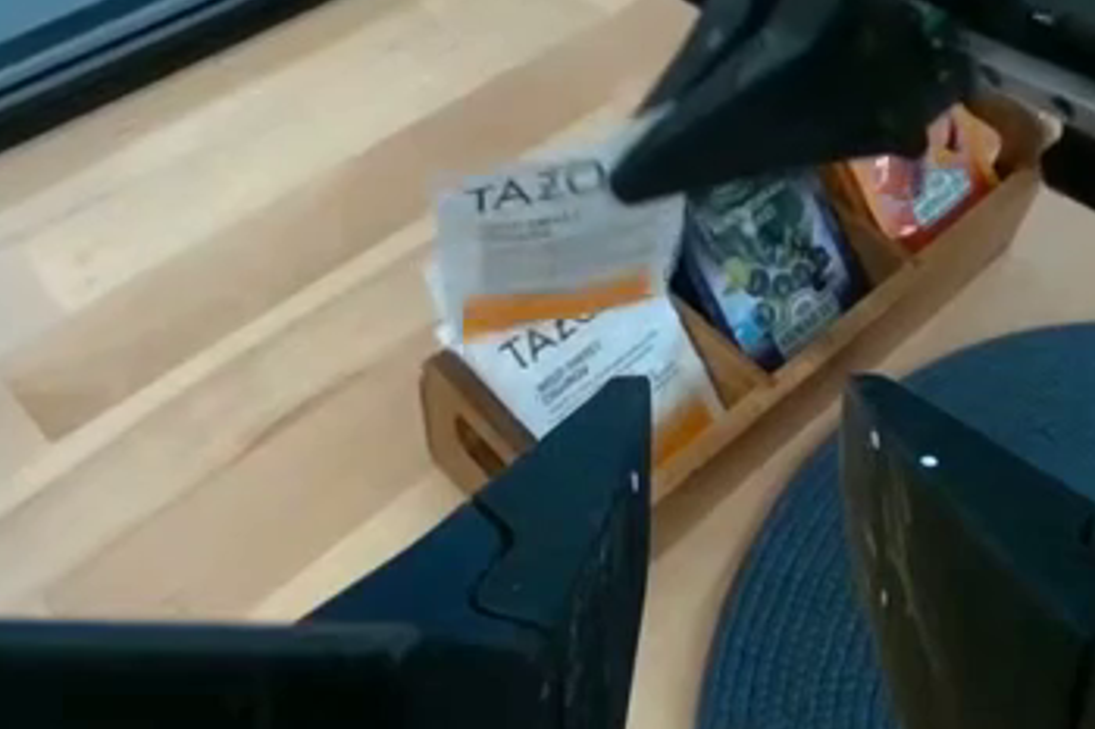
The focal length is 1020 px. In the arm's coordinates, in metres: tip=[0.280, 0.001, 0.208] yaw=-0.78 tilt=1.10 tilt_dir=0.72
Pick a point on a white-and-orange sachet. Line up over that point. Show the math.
White-and-orange sachet: at (545, 217)
Spot straight below the gripper: below the image
Gap right in the image ≈ -0.016 m
Gap up in the image ≈ 0.123 m
Image right, in the arm's axes = (cos(yaw), sin(yaw)) = (cos(-0.78), sin(-0.78)) = (0.711, -0.703)
Image up, in the arm's axes = (-sin(yaw), cos(yaw)) = (0.703, 0.711)
Move = gap right × image right + gap up × image up = -0.016 × (0.711, -0.703) + 0.123 × (0.703, 0.711) = (0.075, 0.099) m
Goal = tip + move = (0.280, 0.001) + (0.075, 0.099) = (0.355, 0.100) m
Length of the move = √(0.075² + 0.099²) = 0.124 m
Lined up to begin with (within 0.02 m)? 0.124 ≥ 0.02, so no
